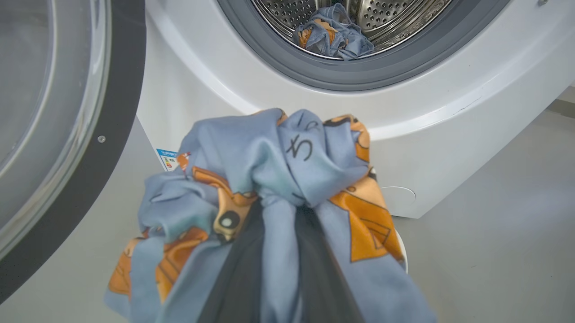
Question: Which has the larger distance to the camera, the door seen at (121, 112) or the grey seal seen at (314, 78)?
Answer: The grey seal is more distant.

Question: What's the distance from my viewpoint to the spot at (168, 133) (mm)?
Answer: Its depth is about 403 mm.

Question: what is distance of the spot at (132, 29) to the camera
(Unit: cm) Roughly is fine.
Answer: The depth is 21 cm.

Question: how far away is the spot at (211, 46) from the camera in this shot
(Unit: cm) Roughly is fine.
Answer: 29 cm or so.

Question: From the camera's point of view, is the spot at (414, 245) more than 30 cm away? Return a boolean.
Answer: true

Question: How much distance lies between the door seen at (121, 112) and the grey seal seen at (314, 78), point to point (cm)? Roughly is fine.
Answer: Somewhere around 24 cm.

